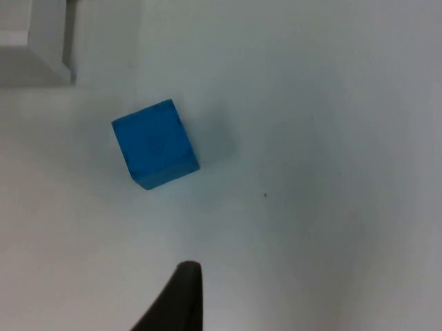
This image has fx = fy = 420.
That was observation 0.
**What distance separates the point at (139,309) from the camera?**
It's 0.337 m away.

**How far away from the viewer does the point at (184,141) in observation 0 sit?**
0.311 m from the camera.

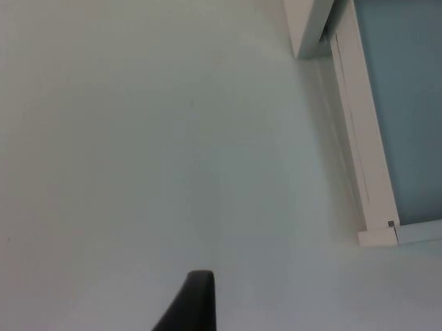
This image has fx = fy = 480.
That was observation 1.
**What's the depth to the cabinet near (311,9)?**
It's about 0.350 m away.

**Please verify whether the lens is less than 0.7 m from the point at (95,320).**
Yep

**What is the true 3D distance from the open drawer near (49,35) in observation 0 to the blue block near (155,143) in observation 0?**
roughly 0.136 m

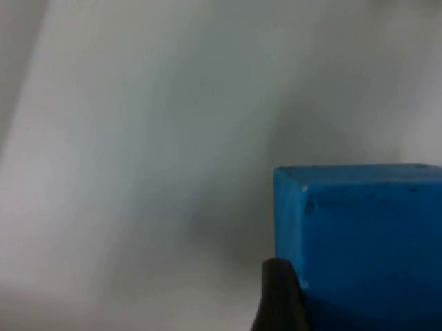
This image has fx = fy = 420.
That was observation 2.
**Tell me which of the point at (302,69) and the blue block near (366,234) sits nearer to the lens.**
The nearer one is the blue block near (366,234).

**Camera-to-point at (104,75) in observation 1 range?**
Roughly 0.417 m.

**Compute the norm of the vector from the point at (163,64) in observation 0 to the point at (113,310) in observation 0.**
Around 0.216 m, point to point.

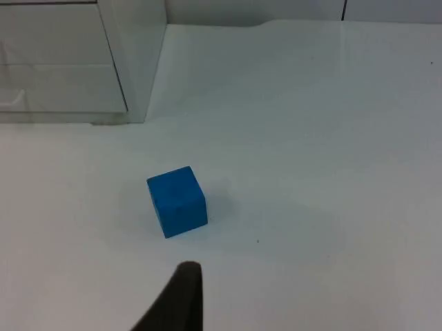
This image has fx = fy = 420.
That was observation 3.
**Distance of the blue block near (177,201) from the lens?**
That's 0.422 m.

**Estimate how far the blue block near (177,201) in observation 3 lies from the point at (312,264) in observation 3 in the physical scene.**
approx 0.151 m

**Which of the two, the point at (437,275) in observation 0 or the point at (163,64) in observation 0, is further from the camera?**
The point at (163,64) in observation 0 is further.

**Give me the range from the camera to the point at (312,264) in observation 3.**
I'd say 0.429 m.

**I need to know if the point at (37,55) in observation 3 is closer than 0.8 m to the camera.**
Yep

